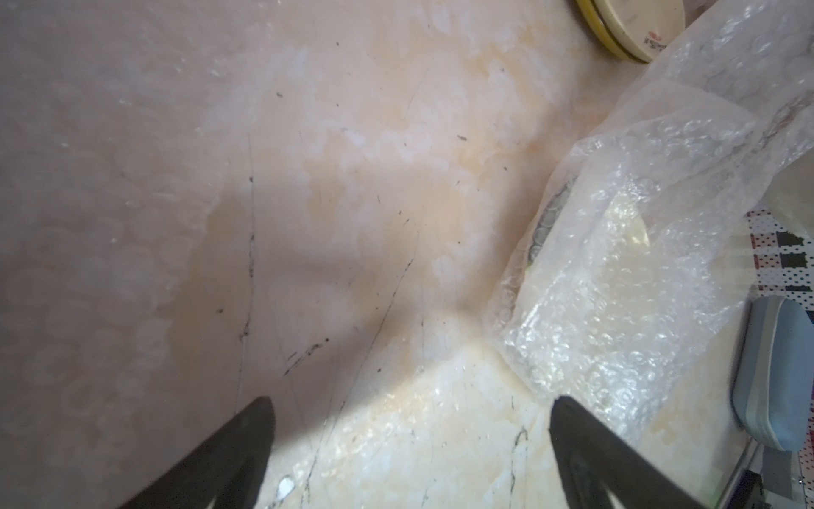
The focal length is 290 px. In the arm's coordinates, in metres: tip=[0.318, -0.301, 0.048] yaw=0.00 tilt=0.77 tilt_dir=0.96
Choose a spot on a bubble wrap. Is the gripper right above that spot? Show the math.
Bubble wrap: at (611, 306)
Spot straight below the gripper: (372, 385)
Gap right in the image ≈ 0.135 m
Gap up in the image ≈ 0.030 m
Image right, in the arm's axes = (cos(yaw), sin(yaw)) = (cos(0.00), sin(0.00)) = (1.000, 0.000)
Image up, in the arm's axes = (-sin(yaw), cos(yaw)) = (0.000, 1.000)
Move = gap right × image right + gap up × image up = 0.135 × (1.000, 0.000) + 0.030 × (0.000, 1.000) = (0.135, 0.030) m
New position = tip + move = (0.318, -0.301) + (0.135, 0.030) = (0.453, -0.271) m
Distance to move = √(0.135² + 0.030²) = 0.138 m
Lined up (within 0.02 m)? 0.138 ≥ 0.02, so no
